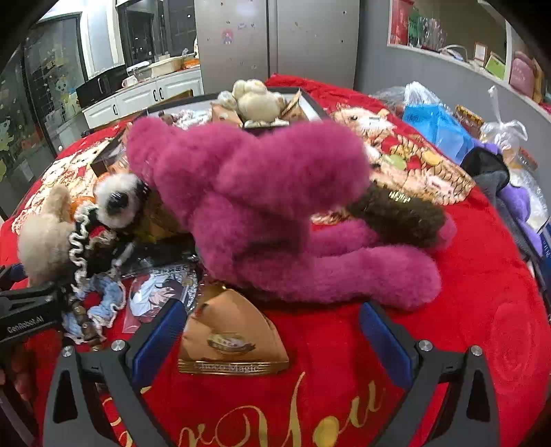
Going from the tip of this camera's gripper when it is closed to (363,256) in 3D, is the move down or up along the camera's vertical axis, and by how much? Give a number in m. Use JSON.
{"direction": "up", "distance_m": 0.026}

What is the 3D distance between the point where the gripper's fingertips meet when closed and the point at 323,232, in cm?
5.1

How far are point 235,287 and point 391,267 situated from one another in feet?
0.271

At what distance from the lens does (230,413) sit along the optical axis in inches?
3.08

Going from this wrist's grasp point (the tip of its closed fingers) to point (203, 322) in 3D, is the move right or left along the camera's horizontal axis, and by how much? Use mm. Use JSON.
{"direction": "left", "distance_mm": 30}

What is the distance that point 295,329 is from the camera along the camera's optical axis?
0.357 feet

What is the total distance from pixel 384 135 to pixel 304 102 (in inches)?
5.65

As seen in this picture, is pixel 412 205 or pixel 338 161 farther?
pixel 412 205

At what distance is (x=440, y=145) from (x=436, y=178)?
0.269 feet

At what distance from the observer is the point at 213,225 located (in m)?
0.082

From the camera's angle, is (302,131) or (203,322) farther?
(203,322)

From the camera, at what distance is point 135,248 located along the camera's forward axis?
13.7 centimetres

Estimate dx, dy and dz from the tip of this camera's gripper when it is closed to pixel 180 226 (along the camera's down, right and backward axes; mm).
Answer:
(-44, -65, -10)

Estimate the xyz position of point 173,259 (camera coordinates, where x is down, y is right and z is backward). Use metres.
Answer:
(0.015, -0.069, -0.137)

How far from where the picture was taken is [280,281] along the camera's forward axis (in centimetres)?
9.2

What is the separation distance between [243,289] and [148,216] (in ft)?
0.279

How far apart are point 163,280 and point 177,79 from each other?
68.16 inches

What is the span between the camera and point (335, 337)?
0.342 feet

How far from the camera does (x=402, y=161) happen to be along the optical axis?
8.71 inches

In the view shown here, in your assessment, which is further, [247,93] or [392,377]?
[247,93]

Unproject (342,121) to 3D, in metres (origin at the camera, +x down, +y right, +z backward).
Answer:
(-0.181, 0.111, -0.284)

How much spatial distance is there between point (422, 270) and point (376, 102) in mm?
444

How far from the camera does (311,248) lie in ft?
0.385

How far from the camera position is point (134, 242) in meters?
0.135

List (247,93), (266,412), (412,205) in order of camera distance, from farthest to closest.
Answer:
(247,93) > (412,205) > (266,412)

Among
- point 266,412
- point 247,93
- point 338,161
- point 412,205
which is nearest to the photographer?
point 338,161

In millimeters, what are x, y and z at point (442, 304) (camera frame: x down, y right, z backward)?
(48, 122, -109)
